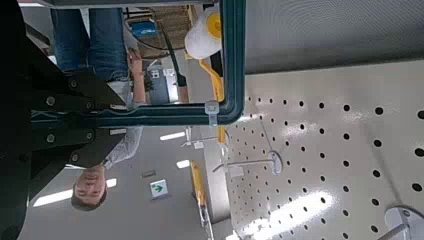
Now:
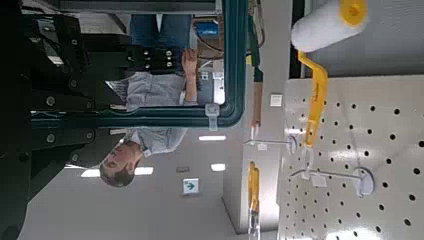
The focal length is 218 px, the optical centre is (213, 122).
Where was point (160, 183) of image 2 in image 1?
[126, 192]
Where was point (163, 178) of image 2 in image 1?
[129, 186]
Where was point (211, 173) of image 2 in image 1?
[177, 171]
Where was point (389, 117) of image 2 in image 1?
[281, 107]
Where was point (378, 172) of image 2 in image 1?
[282, 153]
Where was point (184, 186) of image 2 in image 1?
[152, 190]
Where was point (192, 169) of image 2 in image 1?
[158, 171]
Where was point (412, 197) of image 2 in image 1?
[304, 169]
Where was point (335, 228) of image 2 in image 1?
[266, 205]
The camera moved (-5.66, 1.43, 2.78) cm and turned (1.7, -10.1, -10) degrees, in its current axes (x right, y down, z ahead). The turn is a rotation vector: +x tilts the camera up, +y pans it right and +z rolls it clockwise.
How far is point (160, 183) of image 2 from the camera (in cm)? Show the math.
Same point in image 1: (126, 192)
Lens distortion: small
With the camera's turn undone = (126, 192) rotated by (-1.7, 10.1, 10) degrees = (157, 183)
Parallax in x = 157 − 160 = -3 px, too small to triangulate
Depth by eye ≈ 331.8 cm
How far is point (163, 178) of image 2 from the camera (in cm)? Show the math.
Same point in image 1: (129, 186)
Lens distortion: small
With the camera's turn undone = (129, 186) rotated by (-1.7, 10.1, 10) degrees = (160, 178)
Parallax in x = 160 − 163 = -3 px, too small to triangulate
Depth by eye ≈ 337.8 cm
